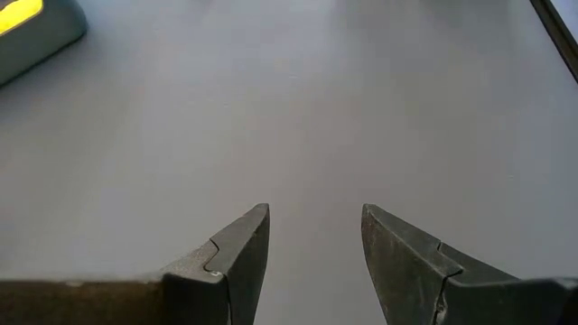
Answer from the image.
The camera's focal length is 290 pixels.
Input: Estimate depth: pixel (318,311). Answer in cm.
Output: 23.1 centimetres.
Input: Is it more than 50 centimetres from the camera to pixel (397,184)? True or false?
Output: False.
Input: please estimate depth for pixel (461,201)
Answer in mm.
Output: 256 millimetres.
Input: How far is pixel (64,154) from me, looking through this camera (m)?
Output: 0.291 metres.
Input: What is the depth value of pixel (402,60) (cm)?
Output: 31.4 centimetres.
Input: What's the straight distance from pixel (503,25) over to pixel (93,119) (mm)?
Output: 460 millimetres.
